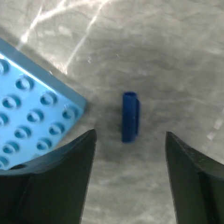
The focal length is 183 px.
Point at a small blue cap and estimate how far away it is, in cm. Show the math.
Location: (130, 117)
Endpoints: (130, 142), (131, 91)
Span in the image = sqrt((131 - 130)**2 + (142 - 91)**2) = 51 px
Physical span ~ 4.3 cm
Depth = focal length * physical span / span in the image = 183 * 4.3 / 51 = 15.4 cm
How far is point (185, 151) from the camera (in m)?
0.098
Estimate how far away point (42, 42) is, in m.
0.122
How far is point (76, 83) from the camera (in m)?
0.136
